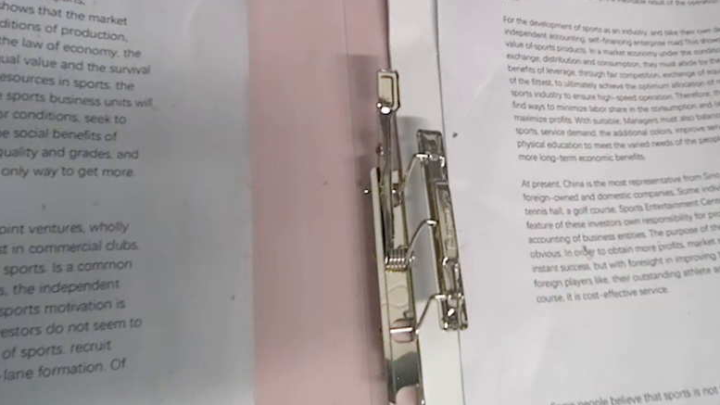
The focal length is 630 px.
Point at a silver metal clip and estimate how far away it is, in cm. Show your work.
Pixel: (396, 236)
Edges: (376, 268), (460, 261)
Span in the image = √((460 - 376)² + (268 - 261)²) = 84 px
True span ≈ 3.1 cm
Depth = focal length · true span / span in the image = 630 · 3.1 / 84 = 23.2 cm
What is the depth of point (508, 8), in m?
0.28
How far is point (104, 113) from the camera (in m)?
0.21
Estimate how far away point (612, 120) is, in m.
0.28
